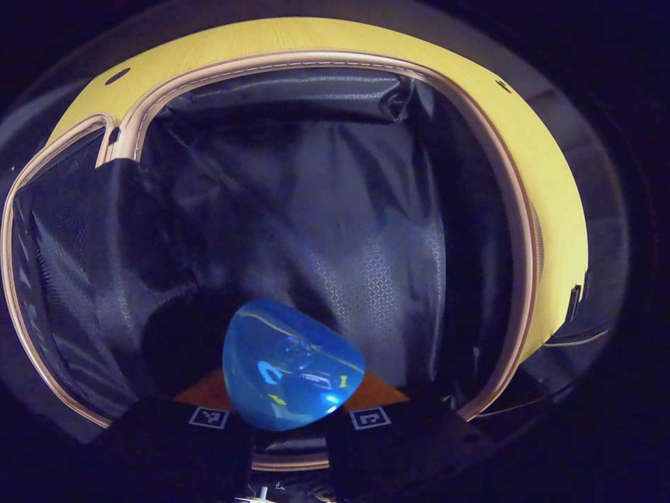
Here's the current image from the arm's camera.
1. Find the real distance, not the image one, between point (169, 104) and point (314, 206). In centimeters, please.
About 12.7 centimeters
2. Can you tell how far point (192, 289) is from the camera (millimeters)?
About 117 millimeters
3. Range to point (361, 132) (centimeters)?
About 14.4 centimeters
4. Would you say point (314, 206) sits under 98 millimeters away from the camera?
No
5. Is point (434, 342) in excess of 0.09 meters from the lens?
Yes
